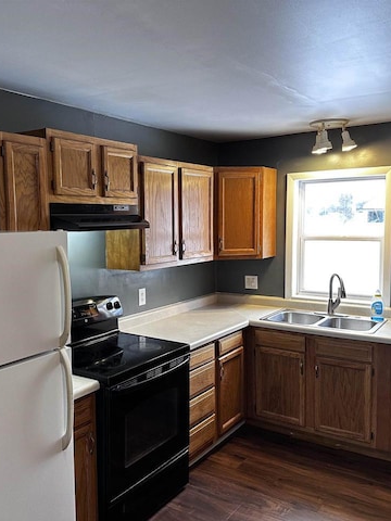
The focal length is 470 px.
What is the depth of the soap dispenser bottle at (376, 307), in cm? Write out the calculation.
Endpoints: (377, 289), (377, 321)
Actual size ~ 24.3 cm
Size in the image = 321 - 289 = 32 px
Depth = focal length * actual size / size in the image = 470 * 24.3 / 32 = 356.9 cm
